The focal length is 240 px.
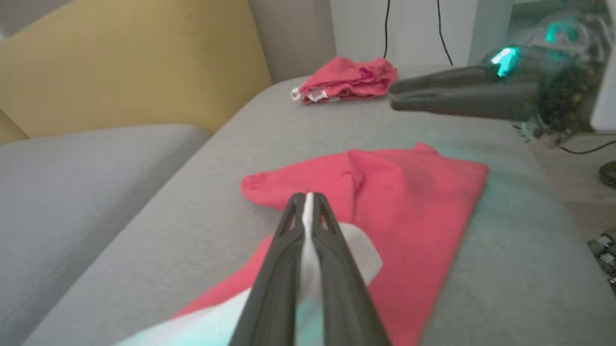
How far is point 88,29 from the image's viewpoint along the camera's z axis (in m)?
0.58

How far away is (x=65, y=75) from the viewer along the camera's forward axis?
26.92 inches

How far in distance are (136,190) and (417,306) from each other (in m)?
0.49

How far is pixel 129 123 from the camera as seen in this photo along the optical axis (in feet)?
2.38

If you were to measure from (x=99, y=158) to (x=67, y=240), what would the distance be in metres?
0.27

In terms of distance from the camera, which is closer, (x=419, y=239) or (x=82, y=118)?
(x=419, y=239)

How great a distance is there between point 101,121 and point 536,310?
42.67 inches

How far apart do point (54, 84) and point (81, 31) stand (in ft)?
0.90

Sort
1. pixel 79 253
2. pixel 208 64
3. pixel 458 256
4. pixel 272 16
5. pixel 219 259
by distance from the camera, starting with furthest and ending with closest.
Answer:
pixel 272 16 → pixel 208 64 → pixel 79 253 → pixel 219 259 → pixel 458 256

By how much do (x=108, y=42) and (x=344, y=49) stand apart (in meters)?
0.67

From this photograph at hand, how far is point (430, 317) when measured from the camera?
0.15m

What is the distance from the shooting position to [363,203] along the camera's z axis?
8.05 inches

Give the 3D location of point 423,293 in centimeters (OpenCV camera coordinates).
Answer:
(8.1, 7.7, 16.0)

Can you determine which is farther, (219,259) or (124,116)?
(124,116)

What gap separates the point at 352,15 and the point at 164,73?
58.4cm

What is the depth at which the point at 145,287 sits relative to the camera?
211 millimetres

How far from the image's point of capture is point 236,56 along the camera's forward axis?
0.59m

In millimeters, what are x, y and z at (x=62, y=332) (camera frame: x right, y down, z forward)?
(-214, 131, 189)

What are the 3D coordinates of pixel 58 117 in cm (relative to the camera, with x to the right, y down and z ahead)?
(-93.3, -24.5, 83.0)

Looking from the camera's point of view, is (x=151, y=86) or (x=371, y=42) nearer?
(x=151, y=86)

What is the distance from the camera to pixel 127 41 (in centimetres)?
55.2

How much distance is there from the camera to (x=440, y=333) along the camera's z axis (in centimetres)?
14.5

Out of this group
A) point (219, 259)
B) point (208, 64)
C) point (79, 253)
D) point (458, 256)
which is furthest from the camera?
point (208, 64)
